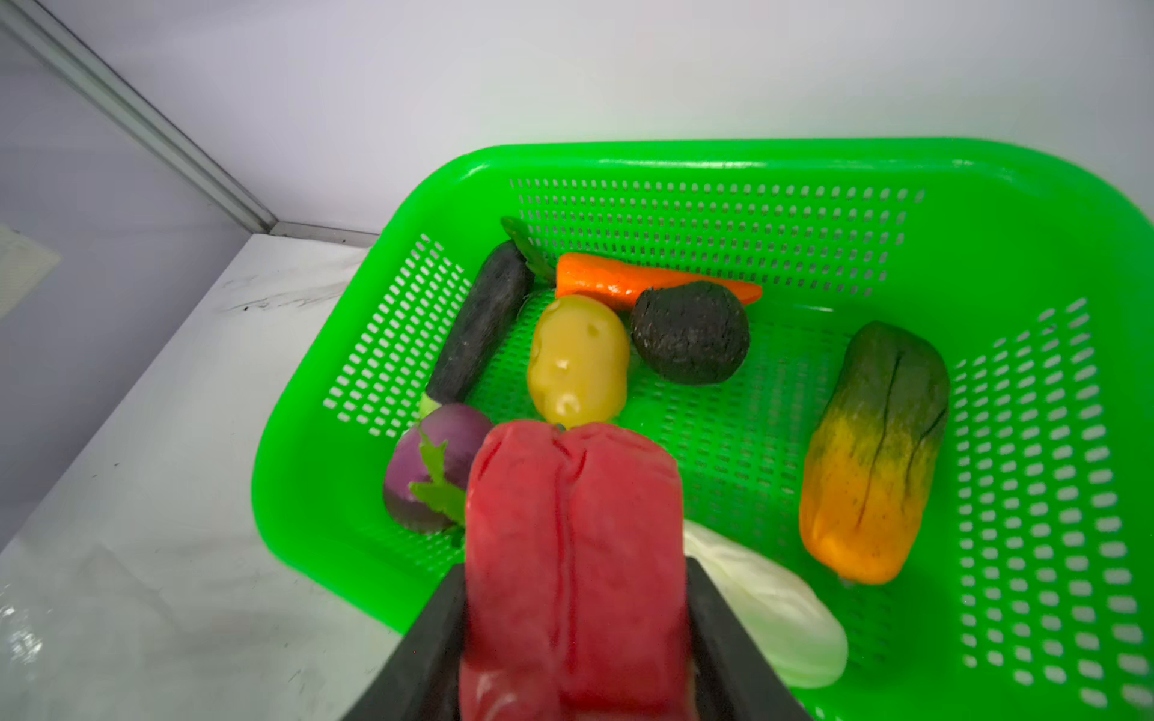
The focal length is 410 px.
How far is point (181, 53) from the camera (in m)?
0.347
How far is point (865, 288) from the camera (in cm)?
24.3
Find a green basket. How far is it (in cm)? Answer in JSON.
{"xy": [686, 161], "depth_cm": 23.1}
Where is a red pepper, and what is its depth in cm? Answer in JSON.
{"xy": [570, 498], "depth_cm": 8.3}
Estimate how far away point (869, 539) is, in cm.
17.1
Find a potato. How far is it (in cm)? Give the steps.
Location: (577, 358)
Endpoints: (530, 357), (628, 367)
Size in pixels = sqrt((628 - 530)^2 + (367 - 357)^2) = 99 px
True size: about 6.1 cm
Depth = focal length * true size / size in pixels = 410 * 6.1 / 99 = 25.3 cm
